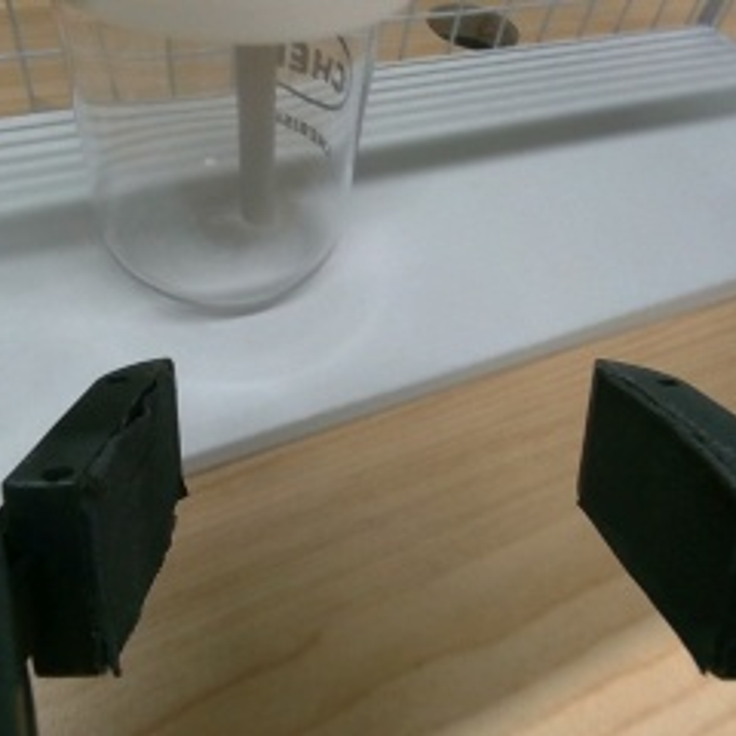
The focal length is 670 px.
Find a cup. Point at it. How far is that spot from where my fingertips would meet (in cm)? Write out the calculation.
Where the fingertips would meet: pixel (373, 412), depth ≈ 11.4 cm
Cup: pixel (219, 118), depth ≈ 14.3 cm
Ahead = object depth - fingertip depth = 14.3 - 11.4 = 2.9 cm
Right of the fingertips ≈ -3.0 cm
Down from the fingertips ≈ -6.1 cm
Straight-line distance = √(ahead² + right² + down²) = √(2.9² + (-3.0)² + (-6.1)²) = 7.4 cm
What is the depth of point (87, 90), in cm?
14.7
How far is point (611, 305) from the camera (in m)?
0.213
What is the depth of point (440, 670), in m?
0.156
